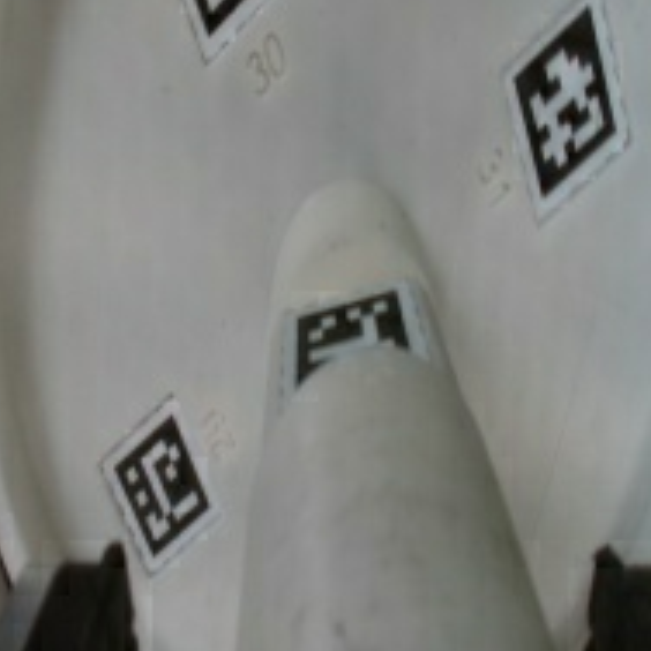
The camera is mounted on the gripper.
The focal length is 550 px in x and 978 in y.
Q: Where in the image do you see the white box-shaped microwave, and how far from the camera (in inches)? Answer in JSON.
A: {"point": null, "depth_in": null}
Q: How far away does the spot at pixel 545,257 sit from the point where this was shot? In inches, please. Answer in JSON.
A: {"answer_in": 5.8}
